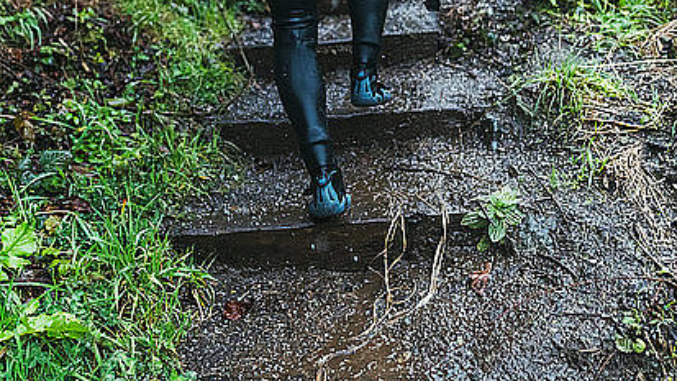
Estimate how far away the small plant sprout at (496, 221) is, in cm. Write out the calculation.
Edge pixels: (467, 227), (517, 190)
Actual size ≈ 22.7 cm
Apparent size = √((517 - 467)² + (227 - 190)²) = 62 px
Focal length ≈ 700 px
Depth = focal length × actual size / apparent size = 700 × 22.7 / 62 = 256.3 cm
